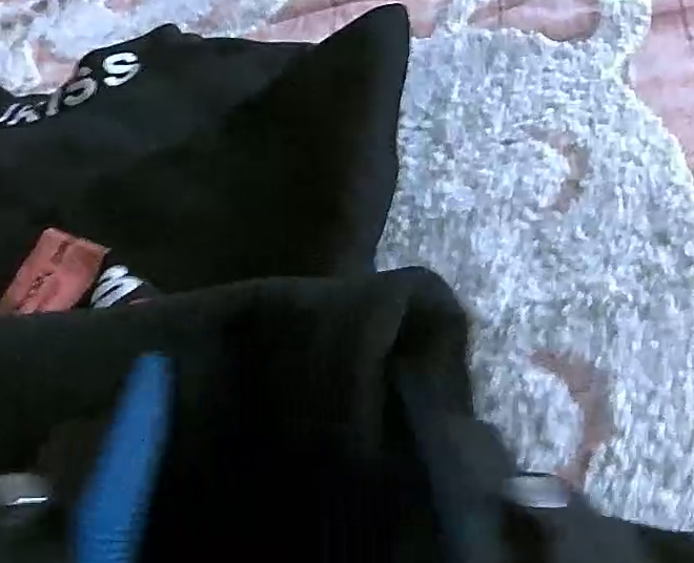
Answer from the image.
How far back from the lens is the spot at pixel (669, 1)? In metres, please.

Looks like 0.229 m.

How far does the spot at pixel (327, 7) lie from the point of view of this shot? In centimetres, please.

Somewhere near 30.0 cm.

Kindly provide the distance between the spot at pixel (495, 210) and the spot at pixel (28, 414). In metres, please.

roughly 0.145 m

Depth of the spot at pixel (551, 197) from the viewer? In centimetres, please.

The spot at pixel (551, 197) sits about 19.2 cm away.

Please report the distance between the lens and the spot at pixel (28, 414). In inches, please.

Its depth is about 5.2 in.

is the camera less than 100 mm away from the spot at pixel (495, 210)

nope

